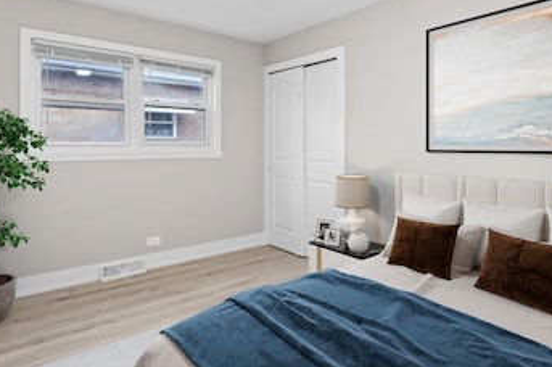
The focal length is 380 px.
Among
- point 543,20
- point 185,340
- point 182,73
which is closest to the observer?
point 185,340

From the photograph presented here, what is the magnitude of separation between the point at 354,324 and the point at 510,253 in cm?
103

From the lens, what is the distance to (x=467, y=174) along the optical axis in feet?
9.68

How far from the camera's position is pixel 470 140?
288 centimetres

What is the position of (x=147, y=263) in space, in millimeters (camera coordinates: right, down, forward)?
(-1371, 820, 4233)

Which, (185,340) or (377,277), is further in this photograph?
(377,277)

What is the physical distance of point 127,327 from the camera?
119 inches

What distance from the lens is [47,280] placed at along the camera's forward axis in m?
3.68

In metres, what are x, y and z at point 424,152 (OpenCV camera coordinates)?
(1.29, -0.29, 3.23)

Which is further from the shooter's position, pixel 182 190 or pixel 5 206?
pixel 182 190

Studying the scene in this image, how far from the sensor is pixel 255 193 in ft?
16.7

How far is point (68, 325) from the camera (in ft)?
9.98

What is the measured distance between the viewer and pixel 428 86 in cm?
311

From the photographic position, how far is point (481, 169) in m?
2.86

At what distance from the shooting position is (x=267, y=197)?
5.14 metres

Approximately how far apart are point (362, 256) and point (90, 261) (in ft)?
8.68

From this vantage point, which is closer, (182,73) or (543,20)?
(543,20)

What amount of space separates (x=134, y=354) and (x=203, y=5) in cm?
303

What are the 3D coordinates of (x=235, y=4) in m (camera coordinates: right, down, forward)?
(-0.39, -1.77, 3.54)

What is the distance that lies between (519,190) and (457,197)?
444 millimetres

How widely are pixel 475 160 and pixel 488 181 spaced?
0.82ft

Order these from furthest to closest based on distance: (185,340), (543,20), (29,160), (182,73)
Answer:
(182,73)
(29,160)
(543,20)
(185,340)

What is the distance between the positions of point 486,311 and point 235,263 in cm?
295
